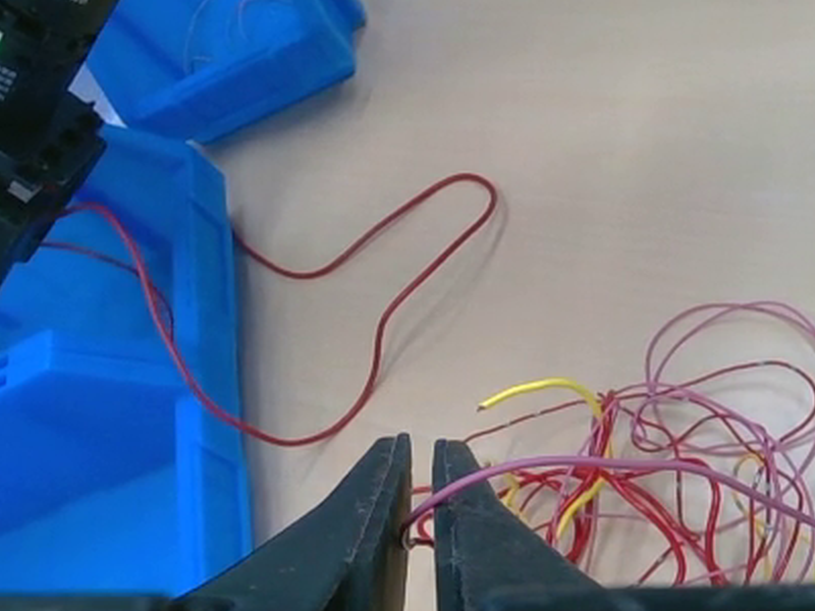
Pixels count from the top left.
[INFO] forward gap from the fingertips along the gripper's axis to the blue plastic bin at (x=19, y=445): 13.6 centimeters
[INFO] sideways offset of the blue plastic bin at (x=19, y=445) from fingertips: Left by 21.0 centimeters
